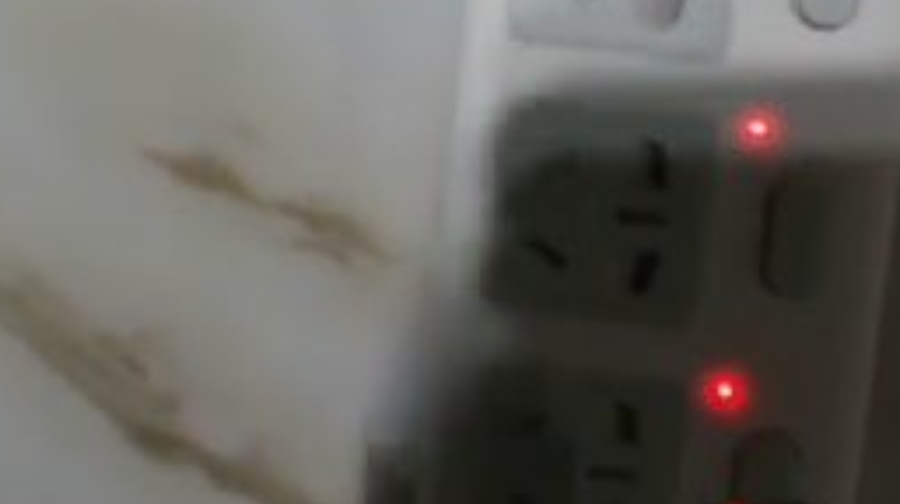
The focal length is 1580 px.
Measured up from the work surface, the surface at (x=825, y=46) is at 0.030 m.
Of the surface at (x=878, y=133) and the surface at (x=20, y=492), the surface at (x=878, y=133) is higher.
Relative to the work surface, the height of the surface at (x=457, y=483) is 0.029 m.
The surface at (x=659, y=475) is 0.030 m above the work surface.
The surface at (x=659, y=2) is 0.028 m above the work surface.
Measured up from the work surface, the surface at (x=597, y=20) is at 0.030 m.
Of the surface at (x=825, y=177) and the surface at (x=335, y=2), the surface at (x=825, y=177) is higher.
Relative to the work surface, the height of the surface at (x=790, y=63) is 0.030 m.
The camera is 0.270 m above the work surface.
